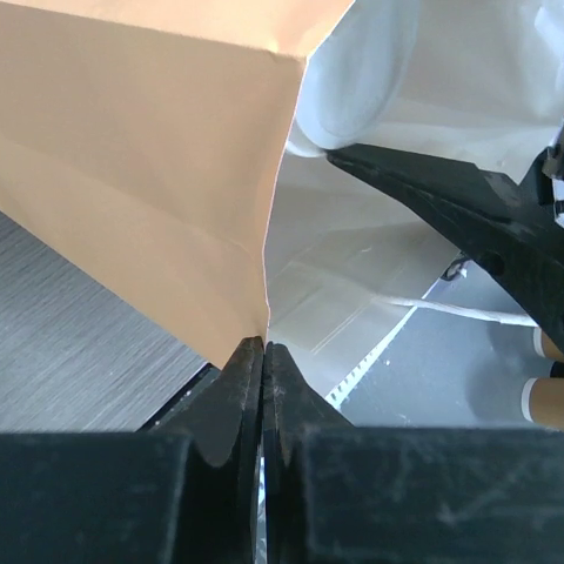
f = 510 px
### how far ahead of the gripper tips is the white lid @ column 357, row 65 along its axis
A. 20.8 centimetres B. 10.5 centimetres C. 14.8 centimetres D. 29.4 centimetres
B

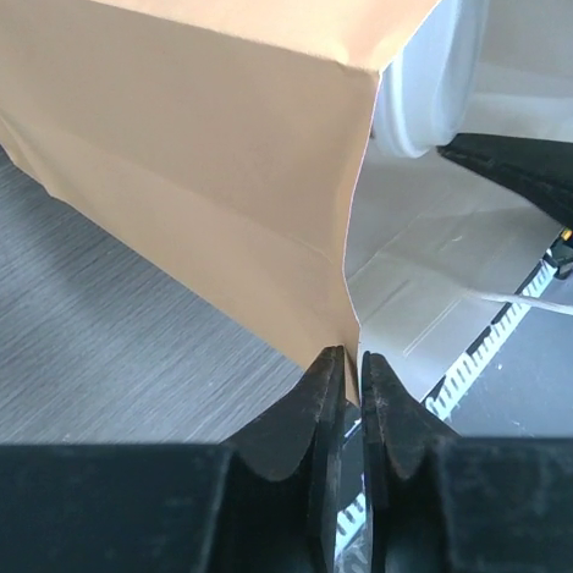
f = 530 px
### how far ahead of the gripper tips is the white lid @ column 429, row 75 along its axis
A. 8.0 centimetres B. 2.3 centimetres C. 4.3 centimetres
A

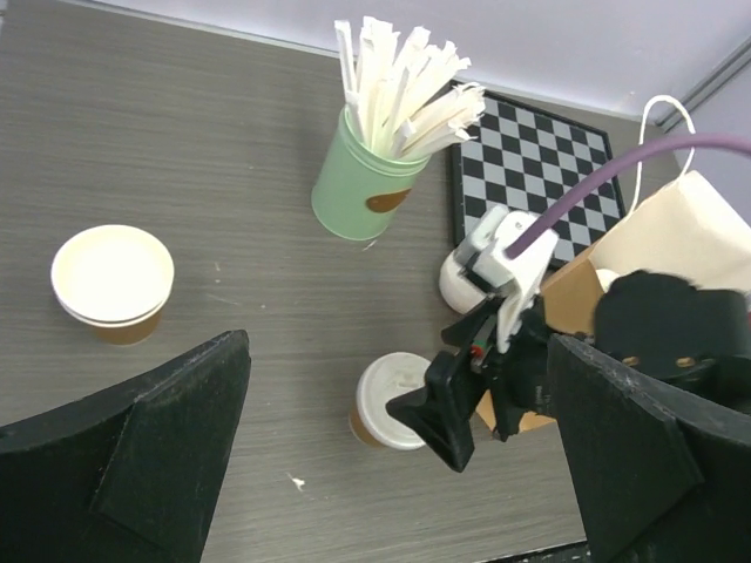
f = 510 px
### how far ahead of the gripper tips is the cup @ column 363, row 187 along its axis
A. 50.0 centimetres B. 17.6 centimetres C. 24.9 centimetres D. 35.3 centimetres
D

